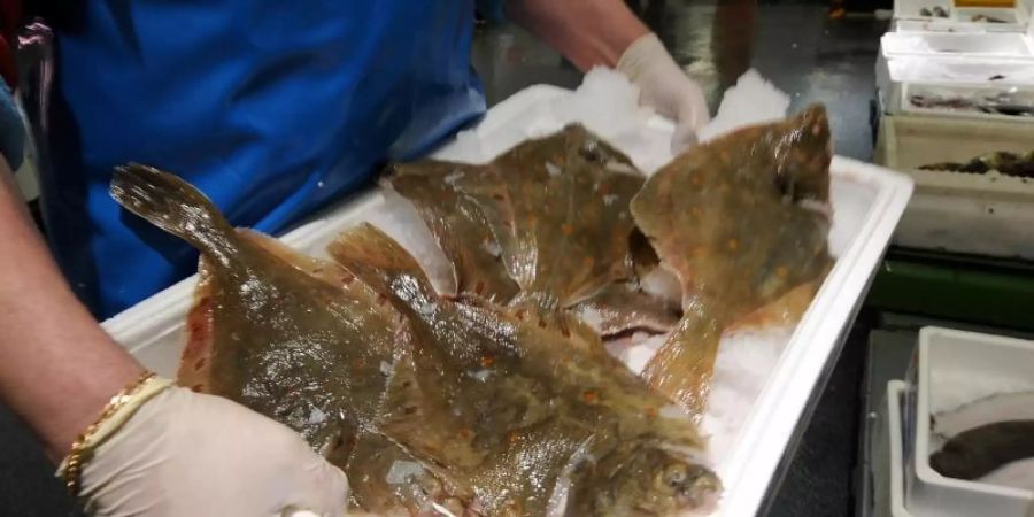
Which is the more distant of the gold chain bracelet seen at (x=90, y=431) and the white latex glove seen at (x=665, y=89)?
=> white latex glove
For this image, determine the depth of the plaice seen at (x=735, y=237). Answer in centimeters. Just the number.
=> 103.5
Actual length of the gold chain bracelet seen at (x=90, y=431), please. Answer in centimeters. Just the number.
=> 8.0
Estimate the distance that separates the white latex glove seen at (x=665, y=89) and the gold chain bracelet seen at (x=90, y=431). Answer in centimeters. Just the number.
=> 73.2
